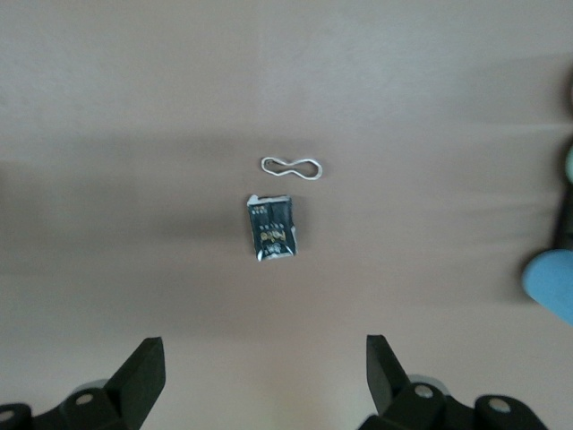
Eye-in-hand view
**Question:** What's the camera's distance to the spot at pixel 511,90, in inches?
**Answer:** 15.4 in

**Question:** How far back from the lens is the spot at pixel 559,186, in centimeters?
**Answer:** 42.5 cm

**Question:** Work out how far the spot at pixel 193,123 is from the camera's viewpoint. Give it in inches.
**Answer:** 16.0 in

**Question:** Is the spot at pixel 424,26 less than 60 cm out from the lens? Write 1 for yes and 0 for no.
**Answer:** 1

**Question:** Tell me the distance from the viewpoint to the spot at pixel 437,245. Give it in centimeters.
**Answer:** 45.0 cm

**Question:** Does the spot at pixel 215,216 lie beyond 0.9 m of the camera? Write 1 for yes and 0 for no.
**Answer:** 0

